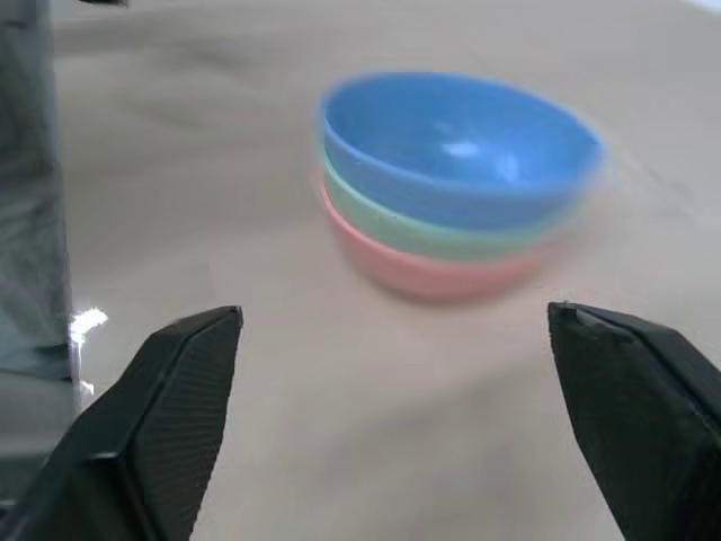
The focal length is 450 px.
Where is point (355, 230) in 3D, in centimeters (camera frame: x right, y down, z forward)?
(0.0, -2.1, 24.1)

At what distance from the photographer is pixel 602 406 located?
0.255ft

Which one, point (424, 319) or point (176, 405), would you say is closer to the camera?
point (176, 405)

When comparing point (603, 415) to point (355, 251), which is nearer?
point (603, 415)

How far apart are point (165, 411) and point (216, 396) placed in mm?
19

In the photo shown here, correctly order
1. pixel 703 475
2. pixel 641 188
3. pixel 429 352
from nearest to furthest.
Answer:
1. pixel 703 475
2. pixel 429 352
3. pixel 641 188

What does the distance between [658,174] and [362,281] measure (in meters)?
0.269

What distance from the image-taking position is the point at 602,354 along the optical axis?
0.078m

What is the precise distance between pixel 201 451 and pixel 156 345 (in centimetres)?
1.9

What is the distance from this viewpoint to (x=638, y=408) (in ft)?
0.222

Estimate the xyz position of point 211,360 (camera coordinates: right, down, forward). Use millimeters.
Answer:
(-26, 16, 80)

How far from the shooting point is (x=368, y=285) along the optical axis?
9.78 inches

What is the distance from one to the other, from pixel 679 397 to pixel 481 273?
17.6 cm

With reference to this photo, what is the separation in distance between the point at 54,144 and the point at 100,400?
12.83 inches

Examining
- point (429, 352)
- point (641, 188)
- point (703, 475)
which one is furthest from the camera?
point (641, 188)

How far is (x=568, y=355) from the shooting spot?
0.297 ft

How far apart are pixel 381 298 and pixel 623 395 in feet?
0.574

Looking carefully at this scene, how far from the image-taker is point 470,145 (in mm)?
295

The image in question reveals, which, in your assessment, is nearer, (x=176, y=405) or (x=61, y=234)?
(x=176, y=405)

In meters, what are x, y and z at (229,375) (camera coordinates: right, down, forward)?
(-0.026, 0.022, 0.091)

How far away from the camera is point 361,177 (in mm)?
215

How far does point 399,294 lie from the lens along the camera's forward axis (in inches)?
9.68

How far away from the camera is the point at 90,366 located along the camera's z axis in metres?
0.213
